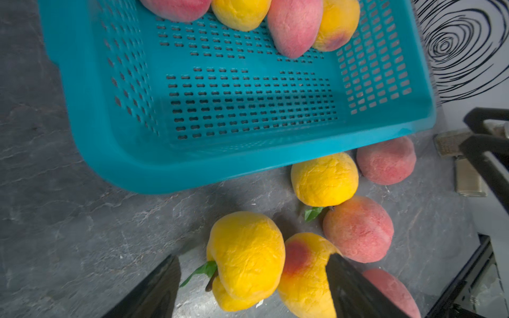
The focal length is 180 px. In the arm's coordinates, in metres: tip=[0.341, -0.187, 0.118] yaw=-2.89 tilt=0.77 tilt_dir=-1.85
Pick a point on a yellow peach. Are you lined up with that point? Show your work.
Yellow peach: at (245, 256)
Spot straight below the gripper: (224, 239)
Offset right in the picture ~ 0.013 m
Offset up in the picture ~ -0.010 m
Picture right, in the arm's axes = (cos(yaw), sin(yaw)) = (cos(-2.89), sin(-2.89)) = (-0.969, -0.249)
Picture up, in the arm's axes = (-sin(yaw), cos(yaw)) = (0.249, -0.969)
Move = offset right * picture right + offset up * picture up = 0.013 * (-0.969, -0.249) + (-0.010) * (0.249, -0.969) = (-0.015, 0.006) m
Goal = tip + move = (0.341, -0.187) + (-0.015, 0.006) = (0.326, -0.181) m
Distance to move = sqrt((-0.015)**2 + 0.006**2) = 0.016 m
Lined up (within 0.02 m)? 0.016 < 0.02, so yes
